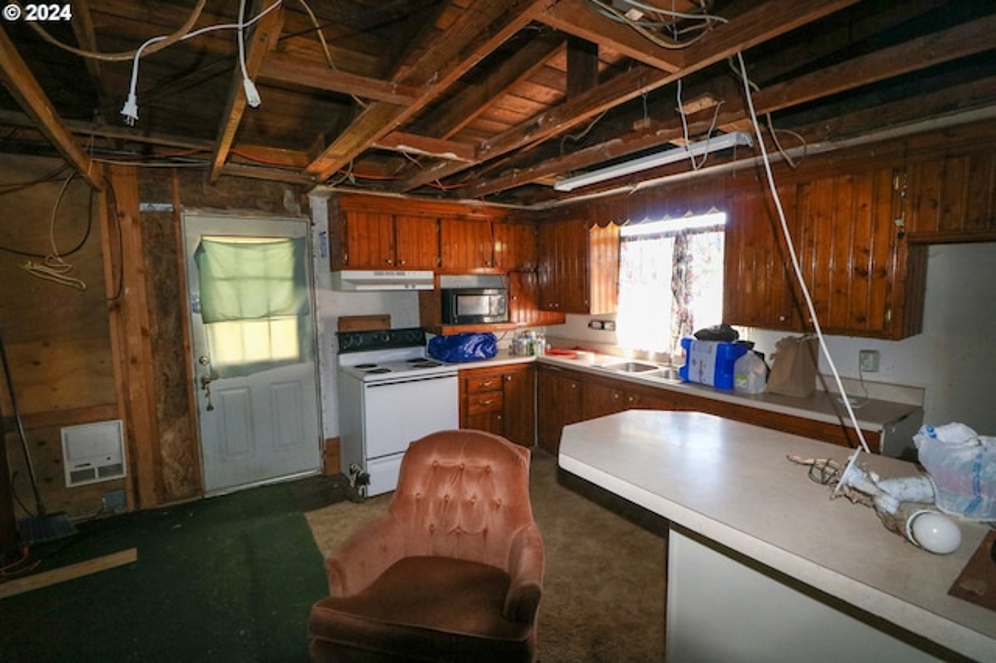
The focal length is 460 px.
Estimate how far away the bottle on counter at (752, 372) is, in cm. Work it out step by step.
Edges: (750, 350), (750, 394)
Physical span ≈ 30.0 cm
Span in the image = 394 - 350 = 44 px
Depth = focal length × physical span / span in the image = 460 × 30.0 / 44 = 313.6 cm
